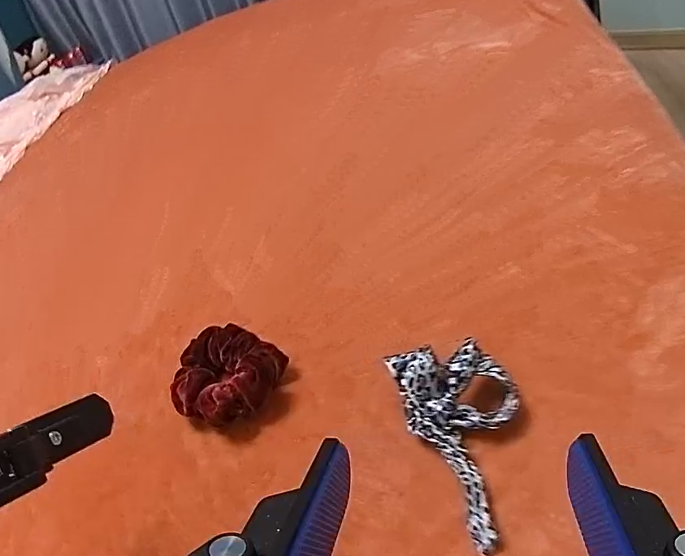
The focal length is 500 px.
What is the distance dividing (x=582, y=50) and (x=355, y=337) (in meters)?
0.466

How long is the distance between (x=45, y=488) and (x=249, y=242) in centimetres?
27.5

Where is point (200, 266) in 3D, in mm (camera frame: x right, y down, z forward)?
(-130, -12, 447)

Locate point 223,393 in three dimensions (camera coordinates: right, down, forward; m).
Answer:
(-0.073, 0.067, 0.294)

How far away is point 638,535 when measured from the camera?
0.225ft

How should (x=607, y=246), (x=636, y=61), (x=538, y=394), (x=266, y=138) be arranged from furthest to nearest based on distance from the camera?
(x=636, y=61)
(x=266, y=138)
(x=607, y=246)
(x=538, y=394)

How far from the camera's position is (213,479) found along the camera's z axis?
0.286 metres

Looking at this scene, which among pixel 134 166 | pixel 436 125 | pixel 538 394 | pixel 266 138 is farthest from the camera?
pixel 134 166

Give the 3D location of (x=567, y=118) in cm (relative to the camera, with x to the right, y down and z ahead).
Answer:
(20.2, -15.5, 42.2)

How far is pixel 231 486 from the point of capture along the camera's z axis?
27.8cm

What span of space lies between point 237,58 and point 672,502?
3.282 feet

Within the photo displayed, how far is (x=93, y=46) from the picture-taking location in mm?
1997

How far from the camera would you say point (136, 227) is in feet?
1.833

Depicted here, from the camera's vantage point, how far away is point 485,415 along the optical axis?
0.240 metres

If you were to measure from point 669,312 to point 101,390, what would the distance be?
16.56 inches

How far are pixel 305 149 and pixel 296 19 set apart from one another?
66.4 centimetres

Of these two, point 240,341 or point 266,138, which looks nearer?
point 240,341

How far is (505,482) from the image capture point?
22.1 centimetres

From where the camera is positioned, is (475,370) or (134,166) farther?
(134,166)

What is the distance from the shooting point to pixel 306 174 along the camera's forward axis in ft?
1.617

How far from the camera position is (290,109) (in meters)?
0.628

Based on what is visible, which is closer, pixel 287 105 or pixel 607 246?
pixel 607 246

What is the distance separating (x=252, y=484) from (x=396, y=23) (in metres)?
0.755
